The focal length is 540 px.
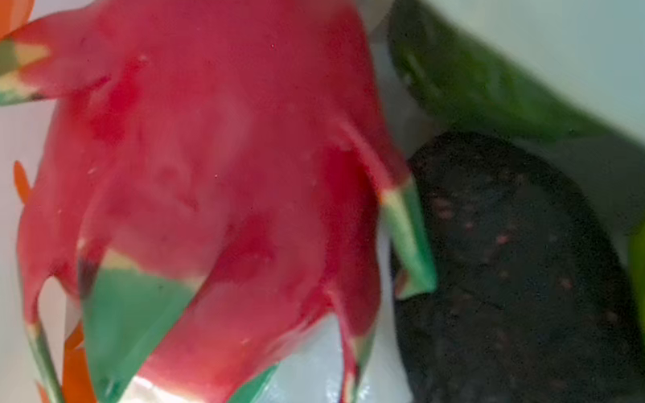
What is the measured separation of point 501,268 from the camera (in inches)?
5.58

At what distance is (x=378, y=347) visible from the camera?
0.641 ft

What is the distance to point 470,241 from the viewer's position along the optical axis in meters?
0.144

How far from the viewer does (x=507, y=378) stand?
138 mm

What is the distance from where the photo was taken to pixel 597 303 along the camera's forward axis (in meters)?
0.140

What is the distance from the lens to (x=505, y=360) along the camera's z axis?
5.44 inches

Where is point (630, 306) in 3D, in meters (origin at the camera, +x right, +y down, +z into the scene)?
(0.061, 0.019, 0.143)

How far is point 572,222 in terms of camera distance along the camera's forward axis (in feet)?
0.481

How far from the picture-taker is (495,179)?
0.148m

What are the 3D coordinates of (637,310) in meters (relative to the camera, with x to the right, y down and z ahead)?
(0.062, 0.020, 0.142)

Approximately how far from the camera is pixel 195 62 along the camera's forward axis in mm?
99
